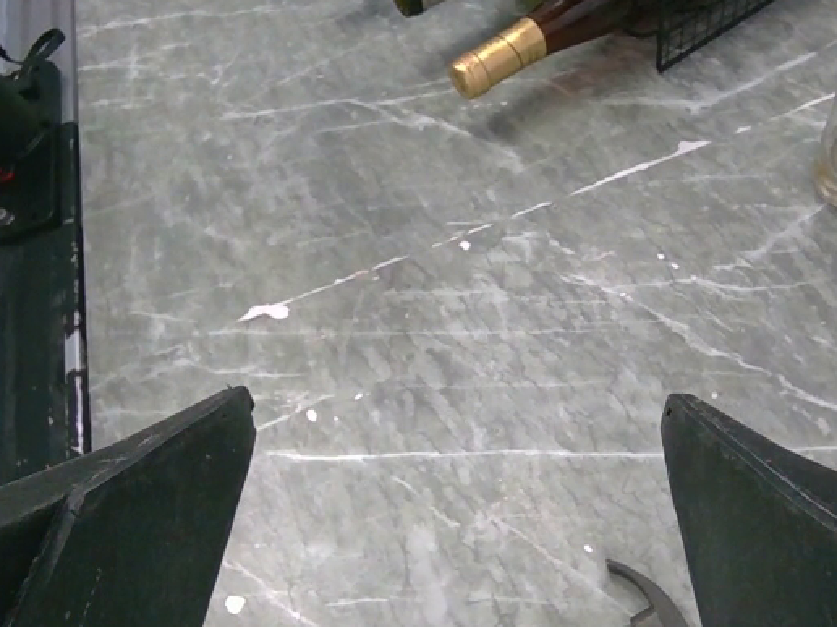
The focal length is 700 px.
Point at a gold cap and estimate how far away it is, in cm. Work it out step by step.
Location: (512, 49)
Endpoints: (455, 85), (541, 32)
Apparent span = sqrt((541 - 455)**2 + (85 - 32)**2) = 101 px
Physical span ~ 6.7 cm
Depth = focal length * physical span / apparent span = 700 * 6.7 / 101 = 46.4 cm
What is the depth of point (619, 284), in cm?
42.0
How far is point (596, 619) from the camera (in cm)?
32.9
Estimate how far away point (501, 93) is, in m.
0.517
